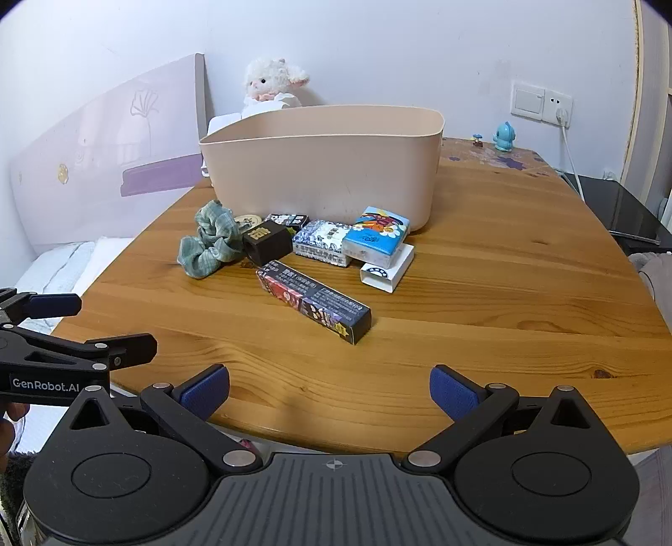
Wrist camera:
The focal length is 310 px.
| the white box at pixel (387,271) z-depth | 28 centimeters. |
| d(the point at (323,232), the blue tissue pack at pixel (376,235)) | 7 centimeters. |
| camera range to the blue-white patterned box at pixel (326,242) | 32 centimeters. |
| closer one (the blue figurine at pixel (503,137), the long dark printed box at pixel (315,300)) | The long dark printed box. |
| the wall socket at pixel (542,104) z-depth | 55 centimeters. |
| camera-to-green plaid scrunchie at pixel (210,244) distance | 34 centimeters. |
